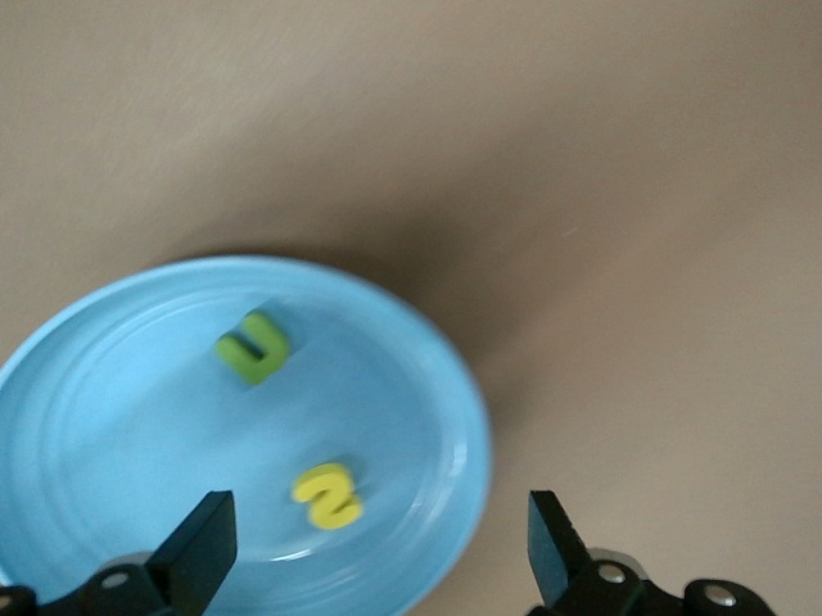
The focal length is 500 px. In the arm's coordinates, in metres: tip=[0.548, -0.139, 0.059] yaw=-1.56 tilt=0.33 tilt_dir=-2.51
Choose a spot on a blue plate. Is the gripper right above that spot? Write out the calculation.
Blue plate: at (126, 420)
Going straight down, the gripper lands at: (364, 410)
Offset right in the image ~ -0.095 m
Offset up in the image ~ 0.009 m, ignoring height (the point only appears below the landing spot because of the viewpoint)
Image right, in the arm's axes = (cos(yaw), sin(yaw)) = (cos(-1.56), sin(-1.56)) = (0.011, -1.000)
Image up, in the arm's axes = (-sin(yaw), cos(yaw)) = (1.000, 0.011)
Move = offset right * image right + offset up * image up = -0.095 * (0.011, -1.000) + 0.009 * (1.000, 0.011) = (0.008, 0.095) m
Target = tip + move = (0.548, -0.139) + (0.008, 0.095) = (0.556, -0.044) m
Length of the move = sqrt(0.008**2 + 0.095**2) = 0.095 m
Lined up (within 0.02 m)? 0.095 >= 0.02, so no
